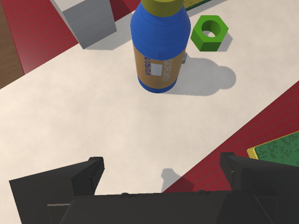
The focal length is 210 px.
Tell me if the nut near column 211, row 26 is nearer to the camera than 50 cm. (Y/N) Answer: Y
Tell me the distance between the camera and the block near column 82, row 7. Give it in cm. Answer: 21.7 cm
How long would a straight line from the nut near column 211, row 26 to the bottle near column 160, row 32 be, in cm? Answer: 14.6 cm
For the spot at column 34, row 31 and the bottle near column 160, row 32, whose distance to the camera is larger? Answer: The spot at column 34, row 31
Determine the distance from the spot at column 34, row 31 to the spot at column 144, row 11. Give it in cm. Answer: 19.7 cm
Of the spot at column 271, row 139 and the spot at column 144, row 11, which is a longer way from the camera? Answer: The spot at column 271, row 139
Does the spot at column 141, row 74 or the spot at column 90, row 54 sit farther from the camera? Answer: The spot at column 90, row 54
